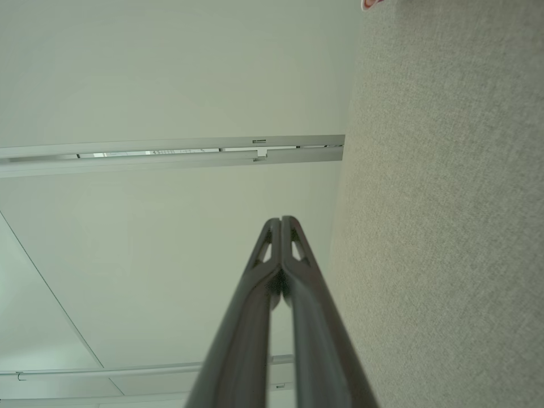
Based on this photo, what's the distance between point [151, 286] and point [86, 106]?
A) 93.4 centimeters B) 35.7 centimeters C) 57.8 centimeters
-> C) 57.8 centimeters
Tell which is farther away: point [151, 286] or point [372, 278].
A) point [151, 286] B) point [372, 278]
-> A) point [151, 286]
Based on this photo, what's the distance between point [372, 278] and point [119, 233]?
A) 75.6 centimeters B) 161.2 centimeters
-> A) 75.6 centimeters
